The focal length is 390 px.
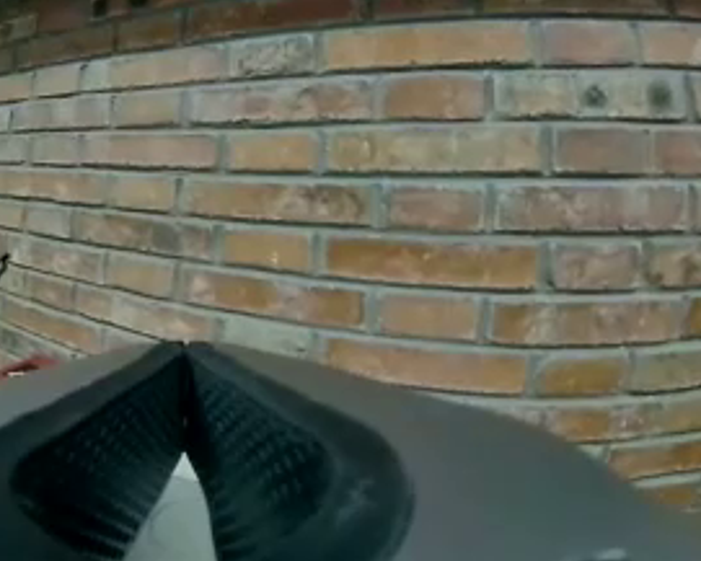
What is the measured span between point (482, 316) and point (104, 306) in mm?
476

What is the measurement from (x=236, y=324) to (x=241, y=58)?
325 millimetres

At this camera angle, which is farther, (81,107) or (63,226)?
(63,226)

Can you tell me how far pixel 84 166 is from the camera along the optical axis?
0.450 metres

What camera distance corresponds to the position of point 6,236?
19.43 inches

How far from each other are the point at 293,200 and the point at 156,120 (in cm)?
20.9

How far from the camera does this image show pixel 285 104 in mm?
409

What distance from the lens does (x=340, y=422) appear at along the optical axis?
85mm

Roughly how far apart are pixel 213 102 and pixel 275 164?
0.111 metres

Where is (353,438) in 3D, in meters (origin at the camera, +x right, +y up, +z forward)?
(0.002, -0.030, 0.080)

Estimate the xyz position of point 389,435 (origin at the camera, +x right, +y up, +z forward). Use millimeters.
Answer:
(8, -30, 83)

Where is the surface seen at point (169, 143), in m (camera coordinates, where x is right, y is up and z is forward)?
(-0.220, 0.164, 0.431)

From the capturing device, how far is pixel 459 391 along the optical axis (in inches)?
18.55

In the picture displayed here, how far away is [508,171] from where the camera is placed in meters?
0.410

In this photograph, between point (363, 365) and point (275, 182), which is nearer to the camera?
point (275, 182)

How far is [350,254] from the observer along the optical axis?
1.462 ft

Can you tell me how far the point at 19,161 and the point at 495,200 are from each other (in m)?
0.679

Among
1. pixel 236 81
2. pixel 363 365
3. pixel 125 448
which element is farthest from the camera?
pixel 363 365

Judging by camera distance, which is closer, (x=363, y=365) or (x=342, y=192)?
(x=342, y=192)

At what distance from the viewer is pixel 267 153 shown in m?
0.425

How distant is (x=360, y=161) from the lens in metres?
0.420

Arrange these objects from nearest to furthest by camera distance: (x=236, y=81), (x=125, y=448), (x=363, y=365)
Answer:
1. (x=125, y=448)
2. (x=236, y=81)
3. (x=363, y=365)

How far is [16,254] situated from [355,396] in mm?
668
